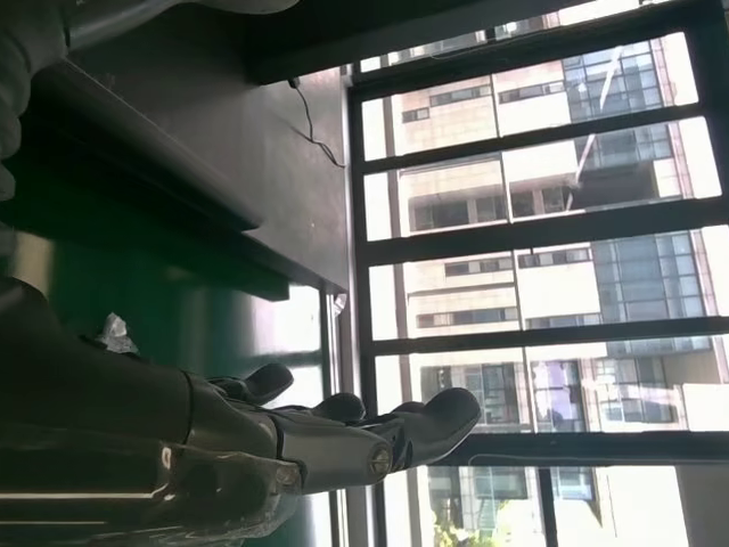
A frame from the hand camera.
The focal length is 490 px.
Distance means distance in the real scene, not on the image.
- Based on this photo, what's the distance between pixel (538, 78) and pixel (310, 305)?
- approx 289.7cm
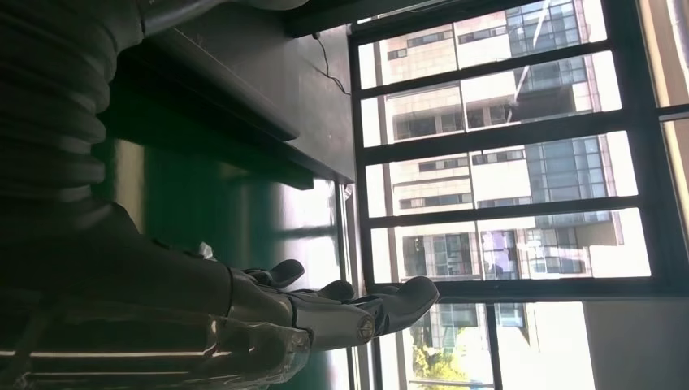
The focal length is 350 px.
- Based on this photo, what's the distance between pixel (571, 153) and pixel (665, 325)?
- approx 121.5cm
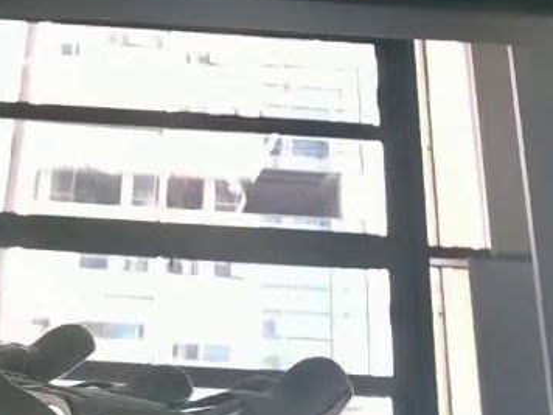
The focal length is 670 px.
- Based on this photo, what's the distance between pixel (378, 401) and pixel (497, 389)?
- approx 46.6cm
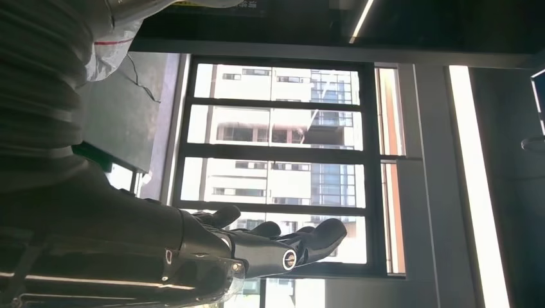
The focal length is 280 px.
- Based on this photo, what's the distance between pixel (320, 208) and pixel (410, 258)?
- approx 94.2cm
